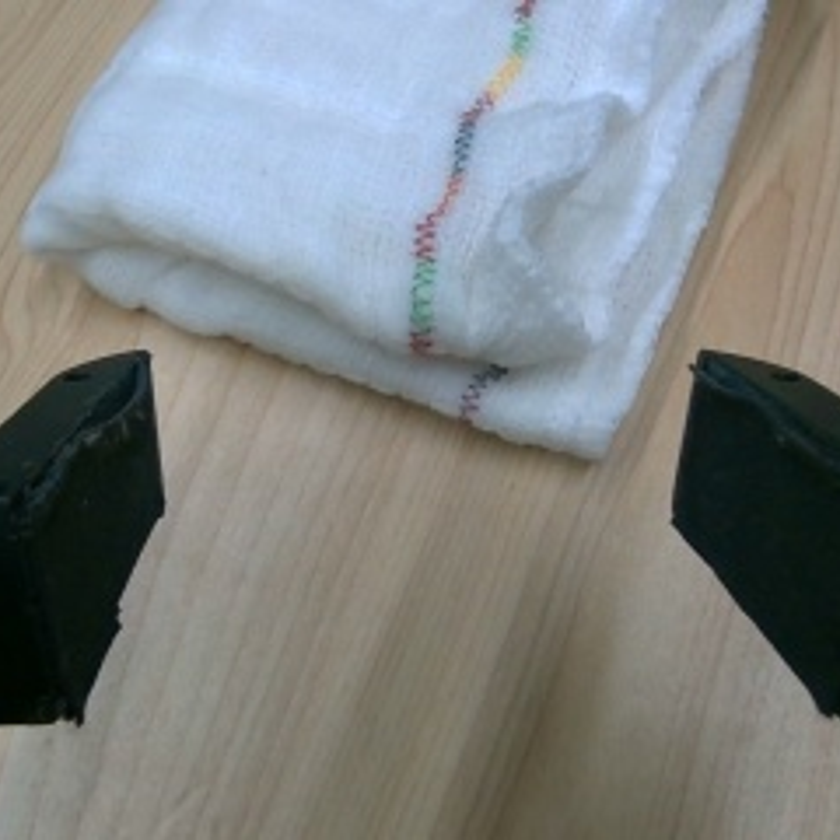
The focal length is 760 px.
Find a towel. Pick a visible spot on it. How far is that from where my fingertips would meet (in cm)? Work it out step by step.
Where the fingertips would meet: pixel (401, 387), depth ≈ 10.8 cm
Towel: pixel (386, 183), depth ≈ 14.7 cm
Ahead = object depth - fingertip depth = 14.7 - 10.8 = 3.9 cm
Right of the fingertips ≈ -0.1 cm
Down from the fingertips ≈ -4.1 cm
Distance = sqrt(ahead^2 + right^2 + down^2) = sqrt(3.9^2 + (-0.1)^2 + (-4.1)^2) = 5.7 cm
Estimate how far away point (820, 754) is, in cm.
12.3
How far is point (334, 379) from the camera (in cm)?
16.5
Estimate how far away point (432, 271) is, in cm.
14.0
